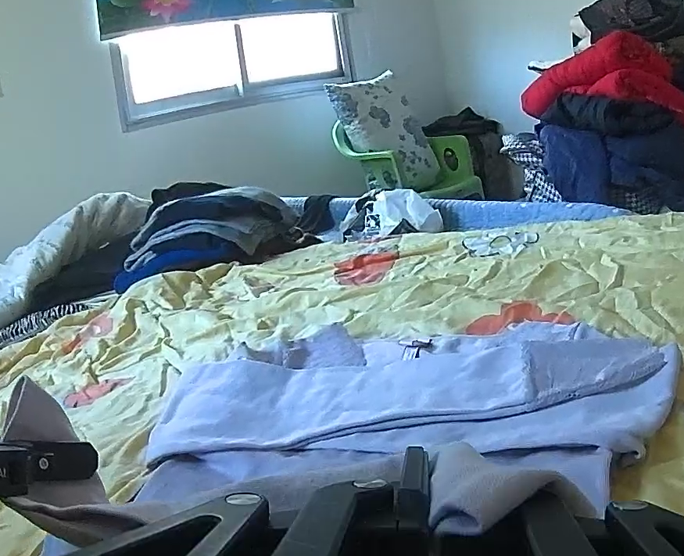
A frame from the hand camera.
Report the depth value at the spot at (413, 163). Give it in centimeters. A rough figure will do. Approximately 239 cm
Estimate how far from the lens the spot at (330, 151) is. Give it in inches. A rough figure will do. Approximately 105 in
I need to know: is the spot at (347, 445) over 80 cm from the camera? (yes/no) No
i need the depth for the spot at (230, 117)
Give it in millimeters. Approximately 2424 mm
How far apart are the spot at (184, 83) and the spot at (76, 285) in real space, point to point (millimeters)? Approximately 1477 mm
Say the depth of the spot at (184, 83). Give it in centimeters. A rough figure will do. Approximately 232 cm
